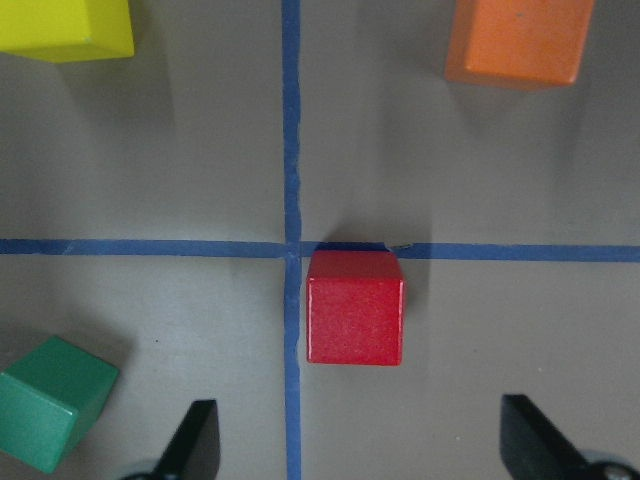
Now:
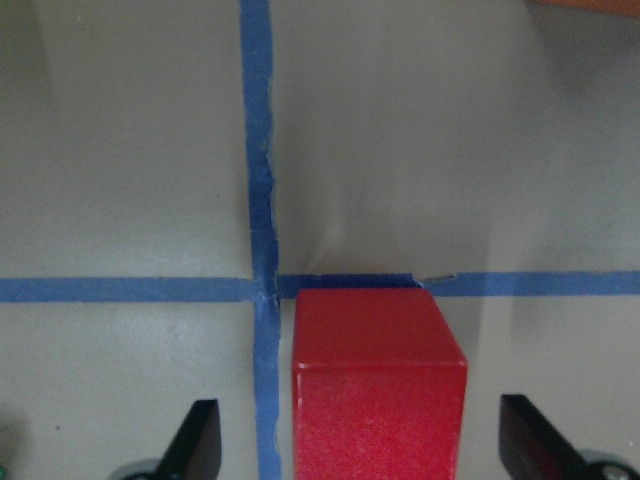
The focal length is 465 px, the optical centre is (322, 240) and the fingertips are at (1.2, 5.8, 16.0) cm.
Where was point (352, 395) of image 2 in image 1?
[340, 298]
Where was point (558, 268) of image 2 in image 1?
[477, 241]
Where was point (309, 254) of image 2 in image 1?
[320, 229]
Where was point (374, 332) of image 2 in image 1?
[356, 268]
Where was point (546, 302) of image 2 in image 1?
[471, 263]
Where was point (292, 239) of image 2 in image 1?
[310, 219]
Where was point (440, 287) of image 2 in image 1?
[402, 252]
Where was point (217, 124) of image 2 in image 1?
[267, 149]
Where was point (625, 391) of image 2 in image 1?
[529, 328]
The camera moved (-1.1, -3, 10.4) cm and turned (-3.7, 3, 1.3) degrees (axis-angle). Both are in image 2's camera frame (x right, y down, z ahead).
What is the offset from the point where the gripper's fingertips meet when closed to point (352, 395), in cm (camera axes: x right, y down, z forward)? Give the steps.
Match in image 1: (340, 298)
Lens distortion: small
With the camera's turn undone = (340, 298) rotated by (3.7, -3, -1.3) degrees = (317, 268)
Parallax in y = 268 - 395 = -127 px
Pixels from centre = 268 - 240 = 28 px
Depth = (focal length · move down - pixels from centre · move ahead) / parallax = (465 · (-3) - 28 · 10.4) / (-127) = (-1395 - 291.2) / (-127) = -1686.2 / (-127) = 13.3 cm
Right of the camera = (x - centre x) · depth / focal length = (352 - 322) · 13.3 / 465 = 0.9 cm
Down from the camera = (y - centre y) · depth / focal length = (395 - 240) · 13.3 / 465 = 4.4 cm
Offset = (right, down, depth) - fingertips = (0.9, 4.4, 13.3) - (1.2, 5.8, 16.0) = (-0.3, -1.4, -2.7) cm
If I closed now, would that point be between the fingertips? maybe
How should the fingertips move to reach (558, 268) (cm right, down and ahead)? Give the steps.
Match in image 1: (477, 241)
Lens distortion: small
With the camera's turn undone = (477, 241) rotated by (3.7, -3, -1.3) degrees = (450, 208)
Parallax in x = 450 - 558 = -108 px
Pixels from centre = 450 - 322 = 128 px
Depth = (focal length · move right - pixels from centre · move ahead) / parallax = (465 · (-1.1) - 128 · 10.4) / (-108) = (-511.5 - 1331.2) / (-108) = -1842.7 / (-108) = 17.1 cm
Right of the camera = (x - centre x) · depth / focal length = (558 - 322) · 17.1 / 465 = 8.7 cm
Down from the camera = (y - centre y) · depth / focal length = (268 - 240) · 17.1 / 465 = 1.0 cm
Offset = (right, down, depth) - fingertips = (8.7, 1.0, 17.1) - (1.2, 5.8, 16.0) = (7.5, -4.8, 1.1) cm
If I closed now, would that point be between the fingertips? no
